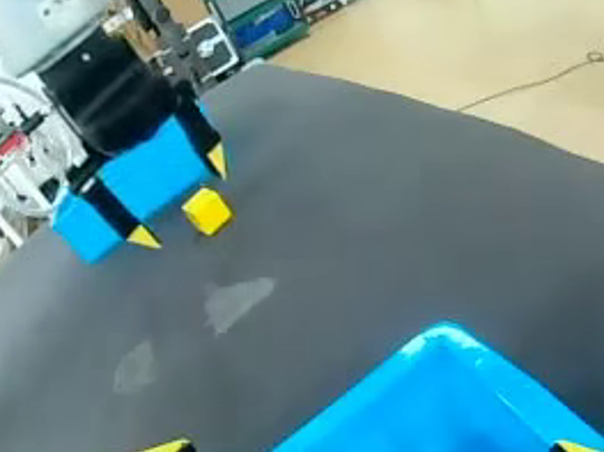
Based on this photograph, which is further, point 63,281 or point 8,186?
point 8,186

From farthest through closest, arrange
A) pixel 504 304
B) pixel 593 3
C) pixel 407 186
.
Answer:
pixel 593 3, pixel 407 186, pixel 504 304

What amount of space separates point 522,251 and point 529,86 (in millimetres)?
1760

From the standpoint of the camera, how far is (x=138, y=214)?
55.6 centimetres

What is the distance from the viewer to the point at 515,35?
2.15 meters

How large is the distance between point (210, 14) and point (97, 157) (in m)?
3.52

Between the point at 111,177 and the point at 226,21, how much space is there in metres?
3.73

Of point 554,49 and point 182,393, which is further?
point 554,49

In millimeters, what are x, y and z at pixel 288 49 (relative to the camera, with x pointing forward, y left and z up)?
(3695, 148, 1404)

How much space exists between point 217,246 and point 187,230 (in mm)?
67

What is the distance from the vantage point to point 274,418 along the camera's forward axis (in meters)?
0.27

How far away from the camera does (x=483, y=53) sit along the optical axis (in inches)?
84.19

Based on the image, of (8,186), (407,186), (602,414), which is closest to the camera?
(602,414)

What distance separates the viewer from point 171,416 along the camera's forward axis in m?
0.31

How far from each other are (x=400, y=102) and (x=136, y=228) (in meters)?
0.29

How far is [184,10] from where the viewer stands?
3.35 metres

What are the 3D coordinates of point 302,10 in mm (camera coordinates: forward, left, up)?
(3945, 62, 1878)

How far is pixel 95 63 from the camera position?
1.059 ft

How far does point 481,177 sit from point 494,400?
0.744 ft

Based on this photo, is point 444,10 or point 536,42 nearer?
point 536,42

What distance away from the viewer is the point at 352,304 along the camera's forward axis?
30.4 cm

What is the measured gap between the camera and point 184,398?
1.036 feet

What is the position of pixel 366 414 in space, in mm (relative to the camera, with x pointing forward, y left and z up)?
(165, -22, -68)
